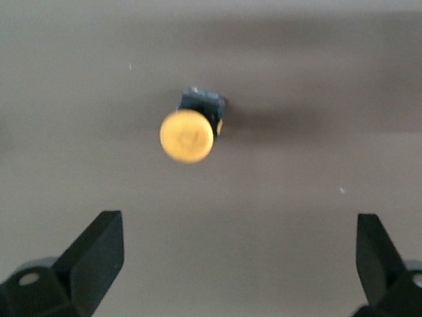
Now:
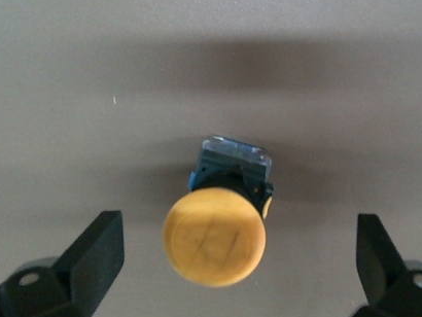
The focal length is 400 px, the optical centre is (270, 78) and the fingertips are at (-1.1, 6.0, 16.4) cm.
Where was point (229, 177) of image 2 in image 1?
[196, 108]
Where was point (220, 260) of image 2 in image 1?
[189, 147]
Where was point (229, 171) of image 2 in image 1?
[196, 106]
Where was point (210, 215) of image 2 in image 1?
[183, 123]
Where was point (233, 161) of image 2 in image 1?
[200, 101]
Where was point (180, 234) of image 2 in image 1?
[169, 133]
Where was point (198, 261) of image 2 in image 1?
[178, 147]
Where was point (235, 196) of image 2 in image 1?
[197, 114]
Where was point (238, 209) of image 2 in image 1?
[198, 121]
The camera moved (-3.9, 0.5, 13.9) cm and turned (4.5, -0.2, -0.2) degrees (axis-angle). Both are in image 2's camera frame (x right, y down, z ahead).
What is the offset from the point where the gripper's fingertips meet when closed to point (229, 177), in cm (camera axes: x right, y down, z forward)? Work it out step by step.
Match in image 1: (196, 108)
Lens distortion: small
With the camera's turn undone = (196, 108) rotated by (-4.5, 0.2, 0.2) degrees = (197, 140)
Shift in y = 140 - 177 = -37 px
Pixels from centre = 140 - 78 = 62 px
Depth = (focal length × move down - pixels from centre × move ahead) / shift = (400 × 0.5 - 62 × 13.9) / (-37) = (200 - 861.8) / (-37) = -661.8 / (-37) = 17.9 cm
Right of the camera = (x - centre x) × depth / focal length = (229 - 270) × 17.9 / 400 = -1.8 cm
Down from the camera = (y - centre y) × depth / focal length = (177 - 78) × 17.9 / 400 = 4.4 cm
From the fingertips = (right, down, depth) - fingertips = (-1.8, 4.4, 17.9) - (-1.1, 6.0, 16.4) = (-0.7, -1.6, 1.5) cm
Would the fingertips close on that exact spot? no
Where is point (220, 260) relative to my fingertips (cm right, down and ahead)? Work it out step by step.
Match in image 1: (189, 147)
Lens distortion: small
With the camera's turn undone = (189, 147) rotated by (-4.5, 0.2, 0.2) degrees = (189, 180)
Shift in y = 180 - 260 = -80 px
Pixels from centre = 180 - 78 = 102 px
Depth = (focal length × move down - pixels from centre × move ahead) / shift = (400 × 0.5 - 102 × 13.9) / (-80) = (200 - 1417.8) / (-80) = -1217.8 / (-80) = 15.2 cm
Right of the camera = (x - centre x) × depth / focal length = (220 - 270) × 15.2 / 400 = -1.9 cm
Down from the camera = (y - centre y) × depth / focal length = (260 - 78) × 15.2 / 400 = 6.9 cm
From the fingertips = (right, down, depth) - fingertips = (-1.9, 6.9, 15.2) - (-1.1, 6.0, 16.4) = (-0.8, 0.9, -1.2) cm
Would the fingertips close on that exact spot? yes
